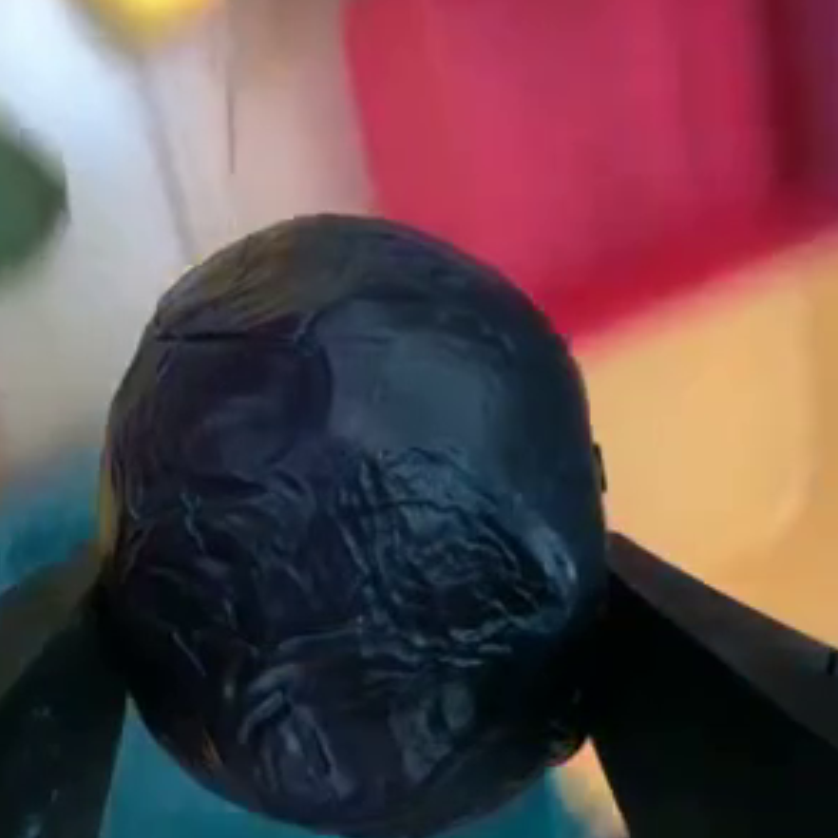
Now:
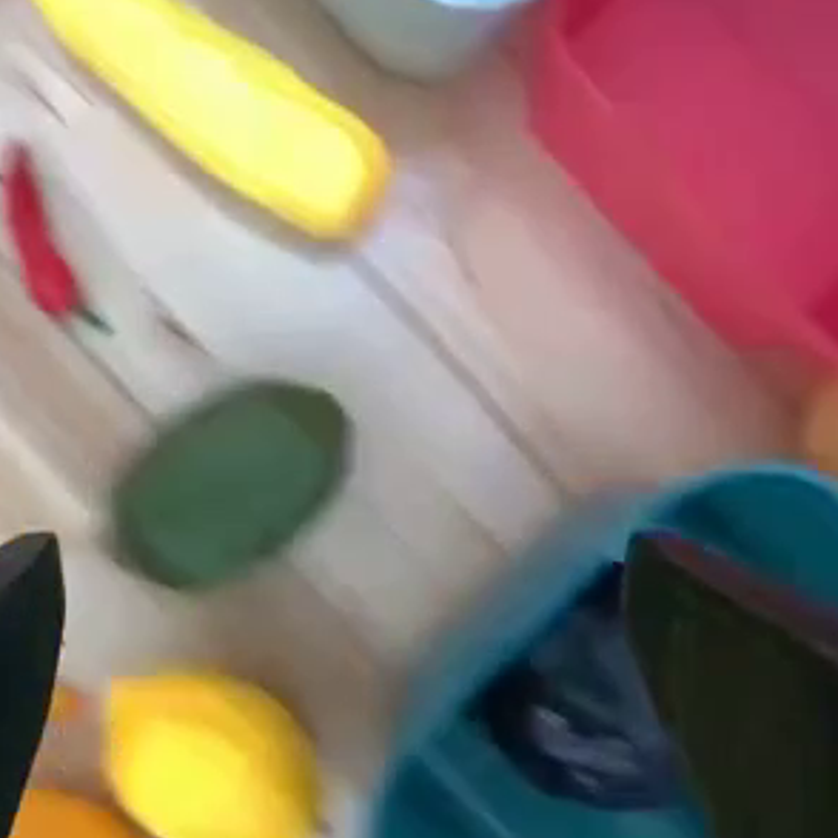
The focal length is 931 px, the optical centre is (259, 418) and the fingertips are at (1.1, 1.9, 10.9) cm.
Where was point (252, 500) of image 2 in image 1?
out of view
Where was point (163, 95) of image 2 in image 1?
out of view
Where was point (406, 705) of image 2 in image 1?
out of view
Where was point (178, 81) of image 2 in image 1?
out of view
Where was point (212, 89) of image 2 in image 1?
out of view
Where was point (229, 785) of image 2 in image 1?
out of view
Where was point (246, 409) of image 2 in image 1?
out of view
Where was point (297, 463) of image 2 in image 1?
[5, 213]
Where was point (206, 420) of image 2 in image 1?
out of view
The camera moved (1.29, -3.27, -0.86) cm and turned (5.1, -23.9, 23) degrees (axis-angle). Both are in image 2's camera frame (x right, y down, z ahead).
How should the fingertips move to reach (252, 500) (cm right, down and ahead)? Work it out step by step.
Same point in image 1: out of view, so can't triangulate
Depth ~ 25.0 cm
Right of the camera = (x - centre x) * depth / focal length = (252 - 259) * 25.0 / 931 = -0.2 cm
Down from the camera = (y - centre y) * depth / focal length = (500 - 418) * 25.0 / 931 = 2.2 cm
Offset = (right, down, depth) - fingertips = (-0.2, 2.2, 25.0) - (1.1, 1.9, 10.9) = (-1.3, 0.3, 14.1) cm
Between the fingers? no
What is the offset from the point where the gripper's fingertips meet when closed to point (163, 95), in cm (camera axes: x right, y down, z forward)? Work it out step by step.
Same point in image 1: out of view, so can't triangulate
Depth ~ 25.5 cm
Right of the camera = (x - centre x) * depth / focal length = (163 - 259) * 25.5 / 931 = -2.6 cm
Down from the camera = (y - centre y) * depth / focal length = (95 - 418) * 25.5 / 931 = -8.8 cm
Offset = (right, down, depth) - fingertips = (-2.6, -8.8, 25.5) - (1.1, 1.9, 10.9) = (-3.7, -10.7, 14.6) cm
Between the fingers? no
